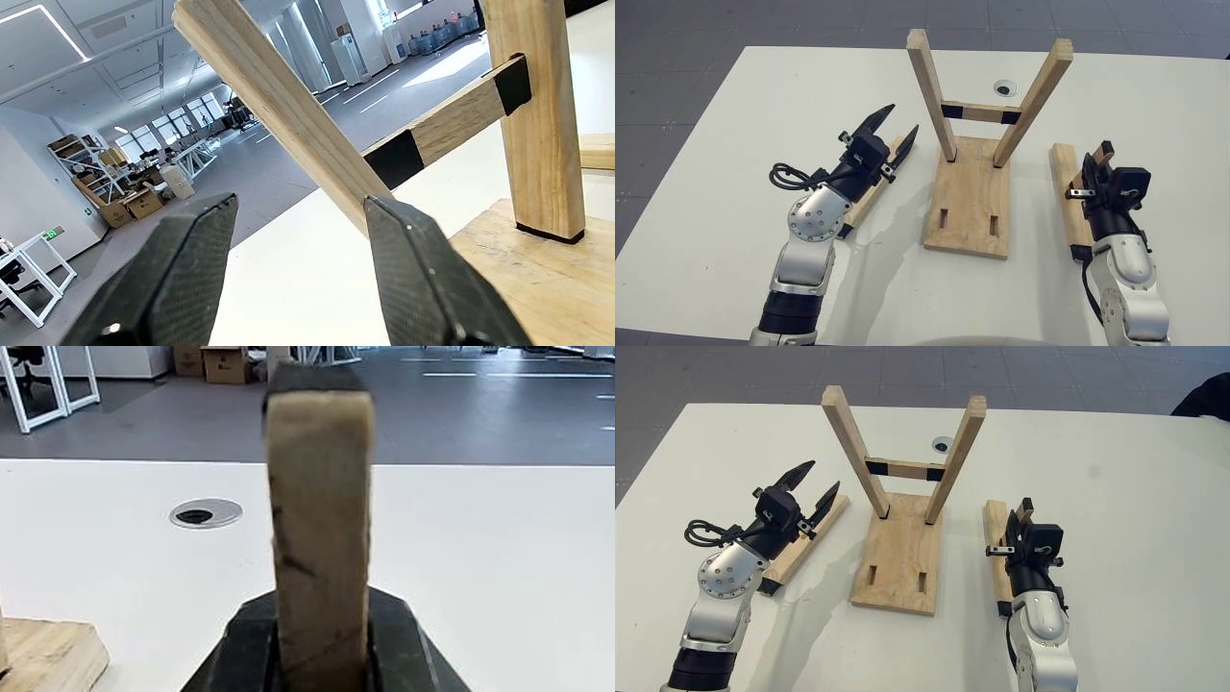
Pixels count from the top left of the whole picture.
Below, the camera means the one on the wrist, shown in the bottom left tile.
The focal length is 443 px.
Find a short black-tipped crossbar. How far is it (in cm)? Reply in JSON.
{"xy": [321, 529], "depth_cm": 5.9}
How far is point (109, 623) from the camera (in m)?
0.229
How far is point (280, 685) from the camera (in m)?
0.067
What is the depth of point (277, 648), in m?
0.071
